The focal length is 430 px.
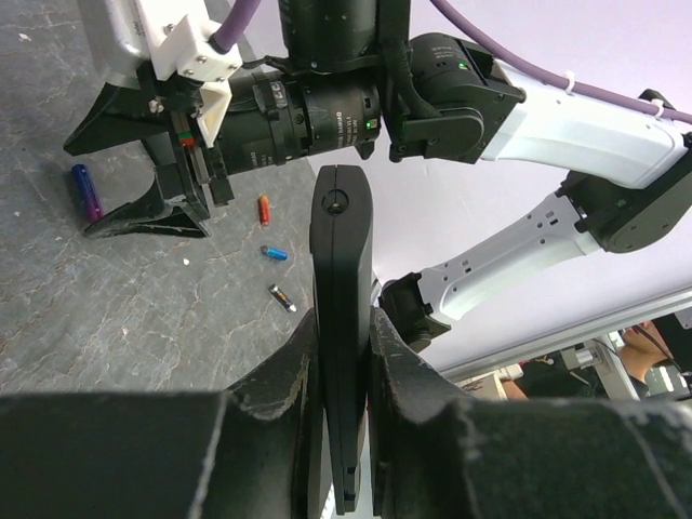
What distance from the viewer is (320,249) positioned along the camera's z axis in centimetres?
8.6

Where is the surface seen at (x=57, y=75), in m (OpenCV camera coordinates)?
(-0.230, -0.144, 0.327)

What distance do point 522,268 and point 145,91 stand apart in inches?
15.76

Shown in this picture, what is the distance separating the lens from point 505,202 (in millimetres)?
804

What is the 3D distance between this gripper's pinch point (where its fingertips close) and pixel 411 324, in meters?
0.37

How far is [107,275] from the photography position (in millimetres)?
295

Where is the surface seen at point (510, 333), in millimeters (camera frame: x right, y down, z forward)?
(325, 150, 868)

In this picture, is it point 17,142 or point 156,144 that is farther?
point 156,144

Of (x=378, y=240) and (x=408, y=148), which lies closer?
(x=408, y=148)

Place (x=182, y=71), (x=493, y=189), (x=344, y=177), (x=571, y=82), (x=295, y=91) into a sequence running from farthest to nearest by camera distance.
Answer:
(x=493, y=189) > (x=571, y=82) > (x=295, y=91) > (x=182, y=71) > (x=344, y=177)

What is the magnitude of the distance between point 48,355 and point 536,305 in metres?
0.81

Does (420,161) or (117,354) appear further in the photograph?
(420,161)

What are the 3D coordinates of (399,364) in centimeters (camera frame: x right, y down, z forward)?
(1.0, 2.3, 9.3)

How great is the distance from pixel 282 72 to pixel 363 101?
0.05m

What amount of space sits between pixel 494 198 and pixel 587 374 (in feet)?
1.93

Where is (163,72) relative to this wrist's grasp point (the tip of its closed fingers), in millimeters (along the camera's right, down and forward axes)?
(-70, -91, 11)

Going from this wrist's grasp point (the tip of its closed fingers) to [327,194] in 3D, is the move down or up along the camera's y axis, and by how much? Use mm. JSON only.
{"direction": "up", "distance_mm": 34}

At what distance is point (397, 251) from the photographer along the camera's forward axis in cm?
86.8

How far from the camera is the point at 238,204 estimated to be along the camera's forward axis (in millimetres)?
497

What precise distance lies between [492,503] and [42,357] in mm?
277

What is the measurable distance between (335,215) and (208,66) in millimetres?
105

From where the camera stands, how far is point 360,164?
0.82m

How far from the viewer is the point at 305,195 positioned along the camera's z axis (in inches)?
28.08

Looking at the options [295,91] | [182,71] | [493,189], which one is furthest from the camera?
[493,189]

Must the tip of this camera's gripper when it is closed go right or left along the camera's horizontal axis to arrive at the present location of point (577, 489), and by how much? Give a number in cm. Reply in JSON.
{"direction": "right", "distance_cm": 1.8}

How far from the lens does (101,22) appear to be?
6.43 inches

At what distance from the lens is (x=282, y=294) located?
493 millimetres
